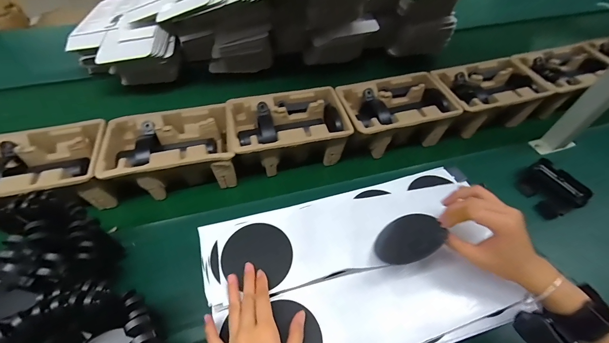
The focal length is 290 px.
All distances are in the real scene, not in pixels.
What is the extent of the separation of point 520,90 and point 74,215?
0.840 m

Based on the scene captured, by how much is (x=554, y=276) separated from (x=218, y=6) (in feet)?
2.641

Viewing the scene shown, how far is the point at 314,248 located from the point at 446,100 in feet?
1.375

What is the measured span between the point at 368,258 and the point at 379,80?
40.2 centimetres

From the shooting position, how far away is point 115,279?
0.440 meters

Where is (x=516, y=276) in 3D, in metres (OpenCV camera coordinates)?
(0.249, 0.123, 0.338)

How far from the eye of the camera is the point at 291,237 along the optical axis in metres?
0.408

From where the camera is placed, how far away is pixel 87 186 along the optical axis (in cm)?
48.5

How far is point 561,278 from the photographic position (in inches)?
13.25

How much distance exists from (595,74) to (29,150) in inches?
45.04

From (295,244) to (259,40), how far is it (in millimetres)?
573

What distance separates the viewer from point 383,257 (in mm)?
368

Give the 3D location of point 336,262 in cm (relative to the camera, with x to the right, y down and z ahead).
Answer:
(4.3, 12.2, 38.4)

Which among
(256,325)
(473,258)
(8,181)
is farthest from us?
(8,181)

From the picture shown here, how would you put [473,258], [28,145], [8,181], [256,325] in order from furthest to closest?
[28,145] > [8,181] > [473,258] > [256,325]

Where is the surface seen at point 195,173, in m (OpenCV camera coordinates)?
(-0.214, 0.005, 0.565)

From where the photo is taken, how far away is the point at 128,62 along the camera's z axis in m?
0.719

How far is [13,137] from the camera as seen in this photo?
0.513 m

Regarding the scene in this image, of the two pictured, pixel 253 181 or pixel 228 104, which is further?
pixel 253 181

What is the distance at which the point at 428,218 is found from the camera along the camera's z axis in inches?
15.33

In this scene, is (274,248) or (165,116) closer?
(274,248)

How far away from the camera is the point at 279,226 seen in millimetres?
417
